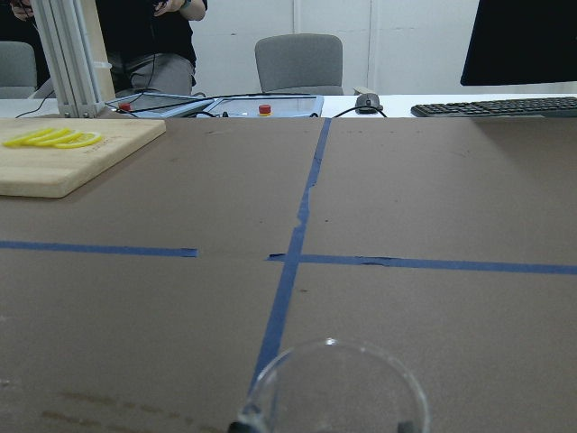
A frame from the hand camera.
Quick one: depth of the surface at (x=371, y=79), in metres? 2.433 metres
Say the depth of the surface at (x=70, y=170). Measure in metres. 0.427 metres
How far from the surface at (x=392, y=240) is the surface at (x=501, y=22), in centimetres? 48.8 centimetres
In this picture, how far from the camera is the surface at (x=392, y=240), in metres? 0.316 metres
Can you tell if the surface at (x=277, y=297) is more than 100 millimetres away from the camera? yes
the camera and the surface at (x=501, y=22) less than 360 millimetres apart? no
